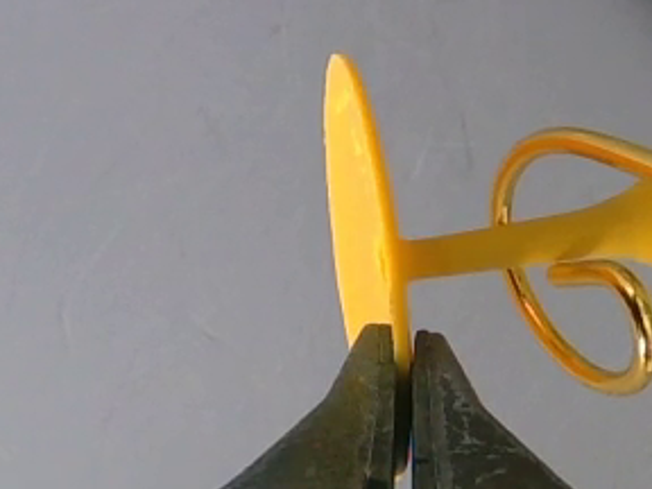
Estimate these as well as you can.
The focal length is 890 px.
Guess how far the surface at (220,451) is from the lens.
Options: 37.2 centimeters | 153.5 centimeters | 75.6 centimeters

37.2 centimeters

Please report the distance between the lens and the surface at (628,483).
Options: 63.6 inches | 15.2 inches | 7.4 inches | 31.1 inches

15.2 inches

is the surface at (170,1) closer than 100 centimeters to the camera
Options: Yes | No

Yes

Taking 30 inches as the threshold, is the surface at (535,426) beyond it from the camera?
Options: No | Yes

No

